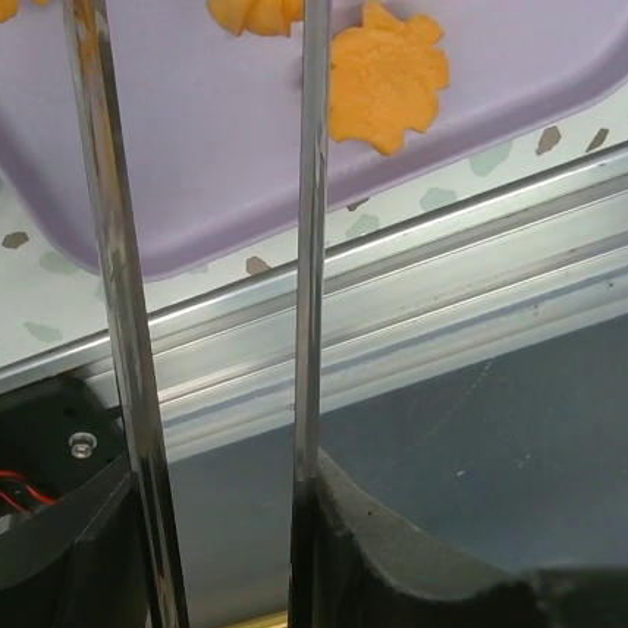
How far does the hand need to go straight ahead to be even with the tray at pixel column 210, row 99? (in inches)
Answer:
4.1 inches
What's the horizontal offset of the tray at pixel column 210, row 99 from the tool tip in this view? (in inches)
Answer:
Left 0.3 inches
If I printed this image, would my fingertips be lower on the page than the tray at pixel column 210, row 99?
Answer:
Yes
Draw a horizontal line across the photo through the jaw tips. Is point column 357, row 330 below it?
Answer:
No
